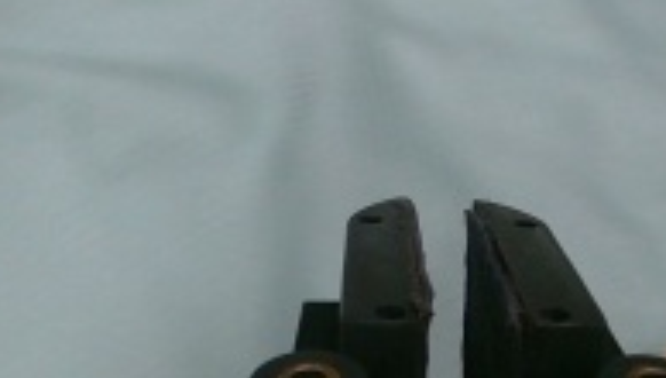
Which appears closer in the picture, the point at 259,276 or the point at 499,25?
the point at 259,276

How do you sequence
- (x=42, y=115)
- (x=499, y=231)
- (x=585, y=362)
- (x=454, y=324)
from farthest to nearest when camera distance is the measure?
(x=42, y=115) > (x=454, y=324) > (x=499, y=231) > (x=585, y=362)

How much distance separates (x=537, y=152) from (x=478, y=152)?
0.52 inches

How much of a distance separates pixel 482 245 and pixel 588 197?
0.239 feet

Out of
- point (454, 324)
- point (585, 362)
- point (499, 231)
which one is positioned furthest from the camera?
point (454, 324)

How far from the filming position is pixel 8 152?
6.34 inches

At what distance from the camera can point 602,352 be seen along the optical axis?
0.073m

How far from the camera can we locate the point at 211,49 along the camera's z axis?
177 millimetres

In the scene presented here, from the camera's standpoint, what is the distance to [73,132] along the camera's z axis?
0.164 meters

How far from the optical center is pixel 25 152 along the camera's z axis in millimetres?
161

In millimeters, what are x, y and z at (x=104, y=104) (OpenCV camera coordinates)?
(-49, -18, 168)

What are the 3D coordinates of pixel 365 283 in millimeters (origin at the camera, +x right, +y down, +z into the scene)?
(4, 11, 84)

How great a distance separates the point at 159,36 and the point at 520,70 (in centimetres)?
8.5

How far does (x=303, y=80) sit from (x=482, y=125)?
42 millimetres

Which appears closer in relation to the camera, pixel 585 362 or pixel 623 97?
pixel 585 362

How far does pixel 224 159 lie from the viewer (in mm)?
161

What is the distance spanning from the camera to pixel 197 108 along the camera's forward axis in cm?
16.8

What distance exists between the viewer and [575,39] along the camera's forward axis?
0.181 meters

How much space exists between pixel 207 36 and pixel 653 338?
0.119m

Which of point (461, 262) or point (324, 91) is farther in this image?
point (324, 91)

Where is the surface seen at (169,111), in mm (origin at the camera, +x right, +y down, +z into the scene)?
(-35, -17, 167)

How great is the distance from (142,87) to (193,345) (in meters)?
0.063

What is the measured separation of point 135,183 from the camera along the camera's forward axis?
157 millimetres
